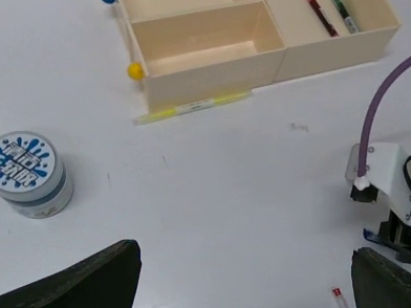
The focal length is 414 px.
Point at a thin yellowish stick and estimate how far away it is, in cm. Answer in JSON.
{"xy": [192, 108], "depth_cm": 50.2}
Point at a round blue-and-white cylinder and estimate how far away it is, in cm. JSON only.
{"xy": [26, 173], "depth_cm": 36.9}
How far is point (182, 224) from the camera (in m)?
0.455
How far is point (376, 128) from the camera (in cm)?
56.0
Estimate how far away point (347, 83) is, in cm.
57.1
